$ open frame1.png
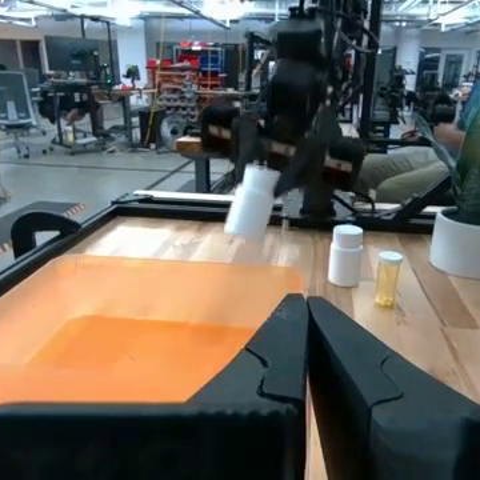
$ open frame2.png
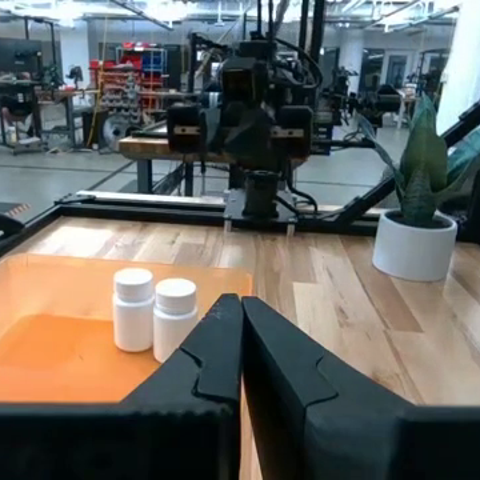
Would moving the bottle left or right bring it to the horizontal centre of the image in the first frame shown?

left

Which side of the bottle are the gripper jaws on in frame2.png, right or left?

right

